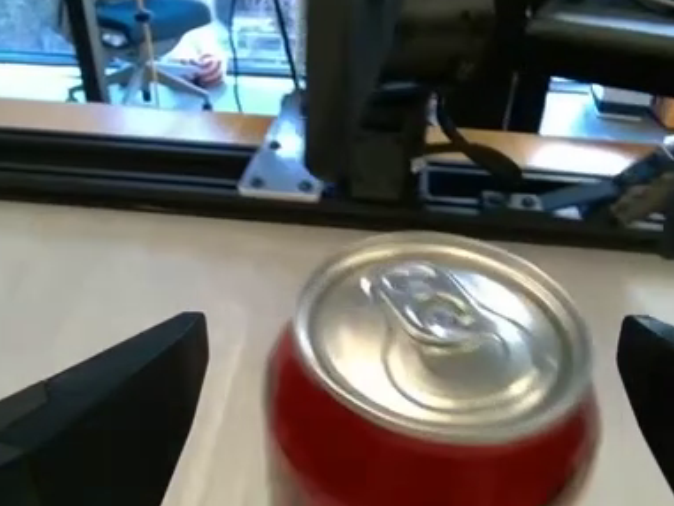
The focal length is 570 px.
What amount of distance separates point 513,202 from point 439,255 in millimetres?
241

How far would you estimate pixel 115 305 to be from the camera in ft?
0.94

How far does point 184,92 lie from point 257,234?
2548mm

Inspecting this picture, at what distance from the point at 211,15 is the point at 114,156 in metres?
2.40

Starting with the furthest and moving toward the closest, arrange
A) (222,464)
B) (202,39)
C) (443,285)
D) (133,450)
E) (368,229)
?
(202,39) → (368,229) → (222,464) → (443,285) → (133,450)

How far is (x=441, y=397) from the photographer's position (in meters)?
0.09

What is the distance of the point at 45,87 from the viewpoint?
2.79 metres

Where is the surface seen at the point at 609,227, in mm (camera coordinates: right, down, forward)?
(161, -15, 335)

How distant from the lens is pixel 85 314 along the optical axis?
282 millimetres

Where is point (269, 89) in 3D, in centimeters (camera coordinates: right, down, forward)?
(-33.1, -80.7, 281.4)

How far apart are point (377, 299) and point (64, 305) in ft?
0.76

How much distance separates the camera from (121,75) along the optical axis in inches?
89.57

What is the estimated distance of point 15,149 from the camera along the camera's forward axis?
1.309 ft

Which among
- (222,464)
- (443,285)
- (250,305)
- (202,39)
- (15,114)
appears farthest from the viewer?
(202,39)

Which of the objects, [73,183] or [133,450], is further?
[73,183]

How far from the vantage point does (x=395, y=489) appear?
0.288 ft

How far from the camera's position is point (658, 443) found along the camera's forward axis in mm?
91

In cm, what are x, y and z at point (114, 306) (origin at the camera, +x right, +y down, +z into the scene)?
(-11.1, 2.7, 28.6)

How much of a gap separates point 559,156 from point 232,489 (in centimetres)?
35.0

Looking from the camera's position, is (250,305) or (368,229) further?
(368,229)

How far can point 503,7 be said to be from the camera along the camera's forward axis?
57.7cm

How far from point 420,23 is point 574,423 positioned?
8.79 inches
